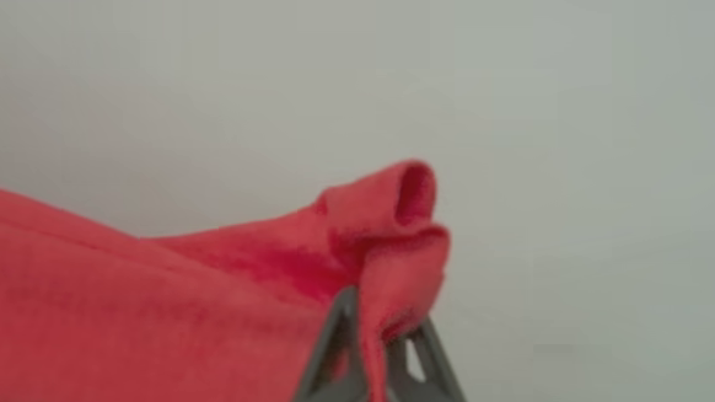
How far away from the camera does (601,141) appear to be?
0.278 m

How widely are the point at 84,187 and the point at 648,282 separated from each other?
29.7 centimetres

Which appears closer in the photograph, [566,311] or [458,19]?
[458,19]

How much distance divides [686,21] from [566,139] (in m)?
0.067

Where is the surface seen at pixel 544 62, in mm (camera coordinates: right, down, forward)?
(81, -60, 264)

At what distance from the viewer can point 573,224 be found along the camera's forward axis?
30.0 cm

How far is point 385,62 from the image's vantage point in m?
0.269

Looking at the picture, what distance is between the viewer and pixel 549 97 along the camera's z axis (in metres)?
0.271

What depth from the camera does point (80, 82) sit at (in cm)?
28.0

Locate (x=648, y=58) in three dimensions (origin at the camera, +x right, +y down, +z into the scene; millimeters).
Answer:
(125, -61, 260)

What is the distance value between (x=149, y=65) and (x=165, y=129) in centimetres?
3.0

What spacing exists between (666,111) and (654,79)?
17mm

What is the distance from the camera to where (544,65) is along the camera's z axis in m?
0.265

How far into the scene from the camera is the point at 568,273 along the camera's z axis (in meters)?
0.313

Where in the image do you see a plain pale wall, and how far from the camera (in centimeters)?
(694, 54), 25.8 centimeters

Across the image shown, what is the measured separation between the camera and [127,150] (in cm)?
29.4
